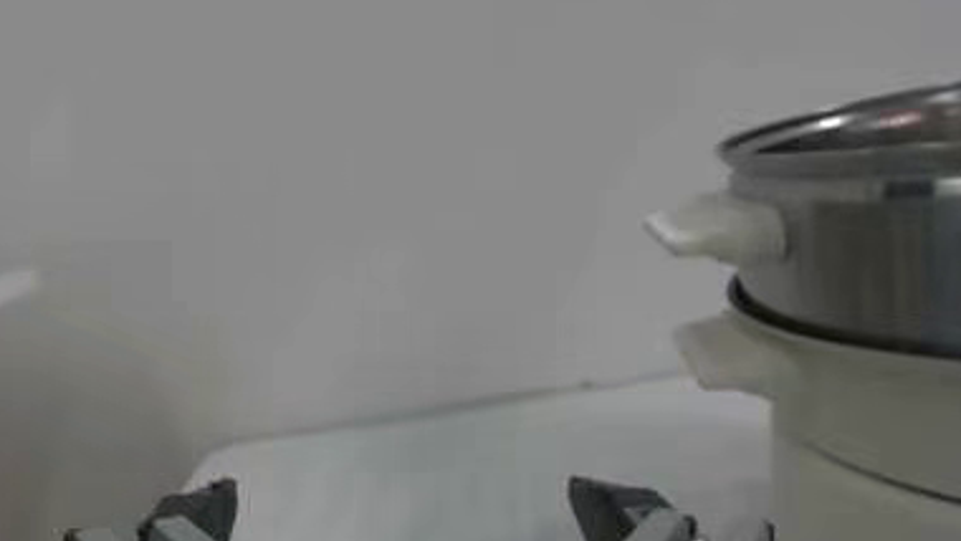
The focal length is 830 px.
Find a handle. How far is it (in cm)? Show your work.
Pixel: (722, 228)
Edge pixels: (646, 228), (782, 228)
Apparent size = 782 - 646 = 136 px
Physical size ≈ 5.9 cm
Depth = focal length × physical size / apparent size = 830 × 5.9 / 136 = 36.0 cm
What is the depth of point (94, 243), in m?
0.79
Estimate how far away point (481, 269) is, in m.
0.75
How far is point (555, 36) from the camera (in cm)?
69.7
